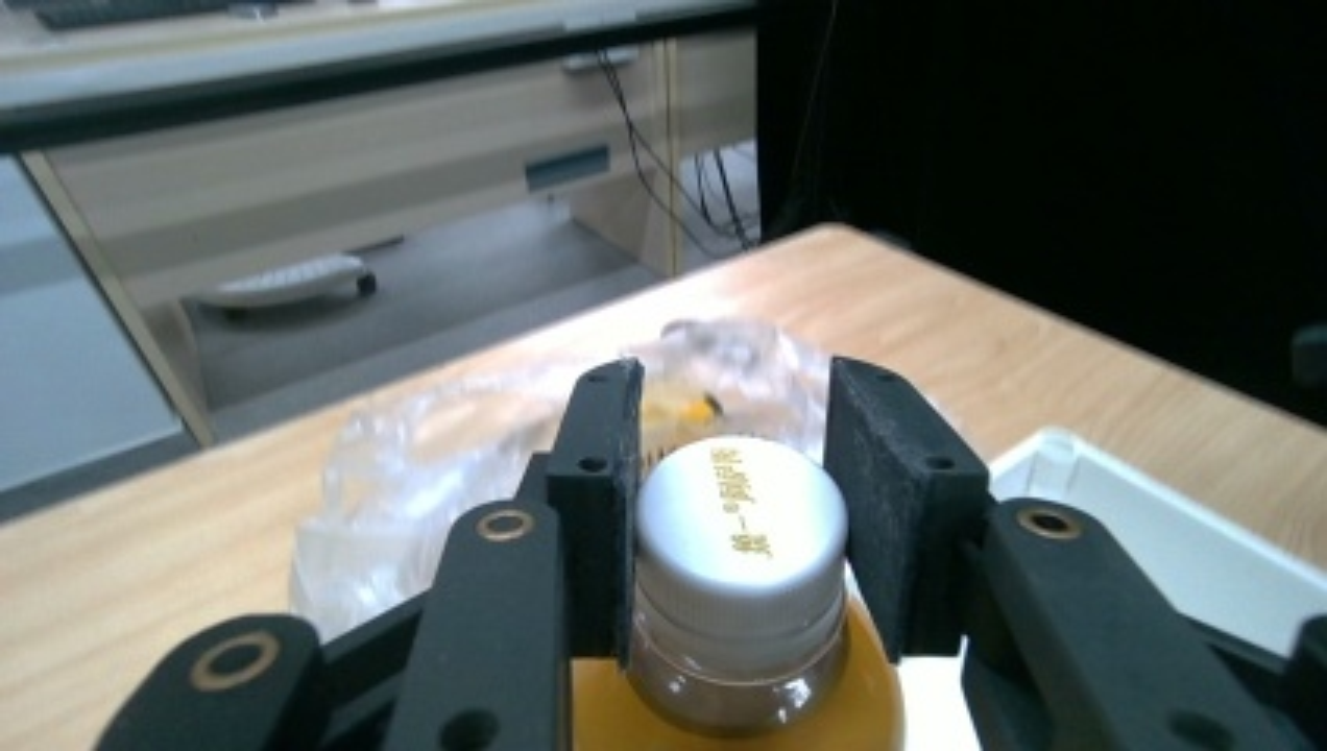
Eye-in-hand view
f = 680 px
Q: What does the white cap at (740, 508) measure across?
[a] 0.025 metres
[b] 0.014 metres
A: [a]
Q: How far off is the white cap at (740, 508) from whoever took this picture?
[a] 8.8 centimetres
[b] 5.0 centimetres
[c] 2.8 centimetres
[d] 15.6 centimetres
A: [a]
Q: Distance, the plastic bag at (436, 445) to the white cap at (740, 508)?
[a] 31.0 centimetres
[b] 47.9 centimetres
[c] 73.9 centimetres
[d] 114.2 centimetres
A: [a]
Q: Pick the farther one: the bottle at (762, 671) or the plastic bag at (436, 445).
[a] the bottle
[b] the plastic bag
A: [b]
